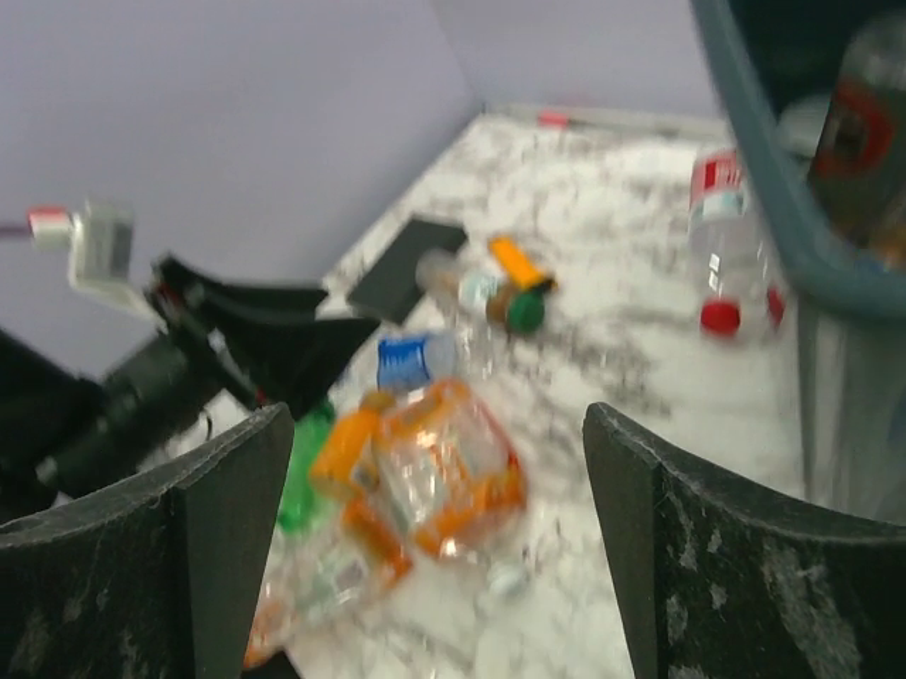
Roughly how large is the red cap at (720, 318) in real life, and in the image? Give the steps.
Real span ≈ 3.1 cm
Edge pixels: (700, 318), (739, 318)
Span in pixels = 739 - 700 = 39 px
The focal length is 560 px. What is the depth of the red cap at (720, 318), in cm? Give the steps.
Depth = focal length * real span / span in pixels = 560 * 3.1 / 39 = 44.5 cm
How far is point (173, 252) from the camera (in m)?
0.73
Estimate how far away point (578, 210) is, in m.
0.68
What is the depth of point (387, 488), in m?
0.51
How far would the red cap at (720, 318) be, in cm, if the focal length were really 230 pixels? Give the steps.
Depth = focal length * real span / span in pixels = 230 * 3.1 / 39 = 18.3 cm
